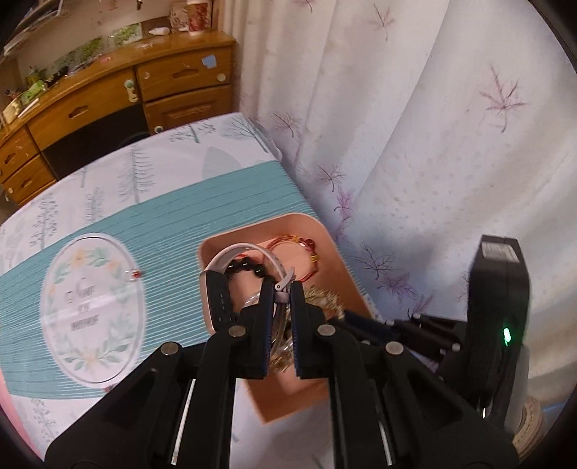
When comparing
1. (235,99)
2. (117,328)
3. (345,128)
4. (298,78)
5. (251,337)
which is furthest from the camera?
(235,99)

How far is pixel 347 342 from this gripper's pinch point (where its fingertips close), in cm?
6.5

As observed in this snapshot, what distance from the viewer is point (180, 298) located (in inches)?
8.43

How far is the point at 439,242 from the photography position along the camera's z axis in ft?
0.882

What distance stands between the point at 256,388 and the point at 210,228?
0.188 m

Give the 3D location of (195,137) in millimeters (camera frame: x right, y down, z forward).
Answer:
(-152, -157, 344)

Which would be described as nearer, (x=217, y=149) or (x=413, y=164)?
(x=413, y=164)

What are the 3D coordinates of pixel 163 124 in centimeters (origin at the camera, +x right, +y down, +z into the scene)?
(-46.3, -39.6, 69.9)

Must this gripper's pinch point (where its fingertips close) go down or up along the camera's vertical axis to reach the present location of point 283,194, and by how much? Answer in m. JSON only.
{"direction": "up", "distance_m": 0.080}

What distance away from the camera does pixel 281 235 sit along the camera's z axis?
26.2 centimetres

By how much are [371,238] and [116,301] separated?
0.394 meters

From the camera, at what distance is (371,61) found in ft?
0.801

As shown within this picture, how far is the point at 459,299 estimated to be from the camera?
0.247 metres

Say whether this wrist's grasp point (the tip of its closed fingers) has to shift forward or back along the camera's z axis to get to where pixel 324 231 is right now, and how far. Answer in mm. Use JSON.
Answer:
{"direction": "forward", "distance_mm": 98}

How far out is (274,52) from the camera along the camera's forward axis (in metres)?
0.394

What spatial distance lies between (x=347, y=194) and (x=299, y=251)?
0.935ft

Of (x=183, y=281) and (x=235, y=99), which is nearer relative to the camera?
(x=183, y=281)

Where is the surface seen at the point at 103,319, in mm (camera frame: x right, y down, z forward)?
(-212, 109, 179)

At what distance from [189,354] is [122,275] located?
0.215m

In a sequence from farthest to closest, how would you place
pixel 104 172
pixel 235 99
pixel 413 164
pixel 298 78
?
pixel 235 99 > pixel 298 78 > pixel 104 172 > pixel 413 164

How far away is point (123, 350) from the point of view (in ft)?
0.553

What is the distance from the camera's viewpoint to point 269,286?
0.380ft

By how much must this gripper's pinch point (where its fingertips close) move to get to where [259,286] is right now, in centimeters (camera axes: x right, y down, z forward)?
(-2.5, 3.0, 10.1)

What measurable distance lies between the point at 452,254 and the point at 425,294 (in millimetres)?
122

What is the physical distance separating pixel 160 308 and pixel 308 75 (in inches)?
19.28

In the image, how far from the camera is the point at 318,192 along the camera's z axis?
0.556m

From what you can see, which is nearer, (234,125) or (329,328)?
(329,328)
